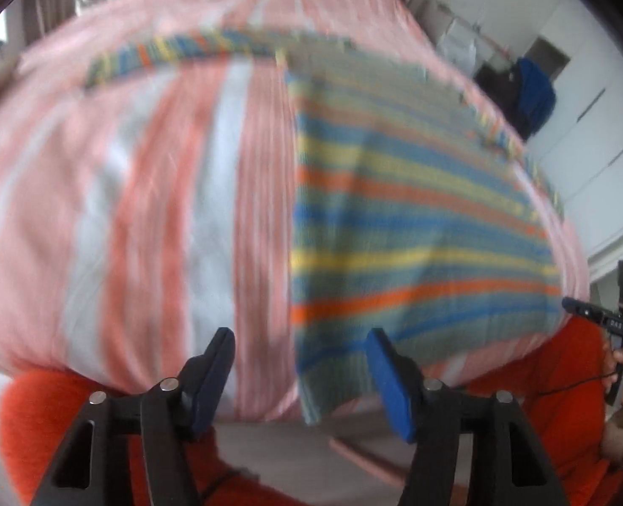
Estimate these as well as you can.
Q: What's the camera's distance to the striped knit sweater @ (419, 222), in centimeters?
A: 17.9 cm.
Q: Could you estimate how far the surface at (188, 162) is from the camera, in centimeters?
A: I'd estimate 14.1 cm.
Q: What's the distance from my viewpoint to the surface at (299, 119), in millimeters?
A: Looks like 183 mm.
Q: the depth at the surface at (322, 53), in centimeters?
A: Roughly 26.3 cm.
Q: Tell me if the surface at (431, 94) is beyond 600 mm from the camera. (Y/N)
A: N
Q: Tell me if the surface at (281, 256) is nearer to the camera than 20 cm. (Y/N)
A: Y
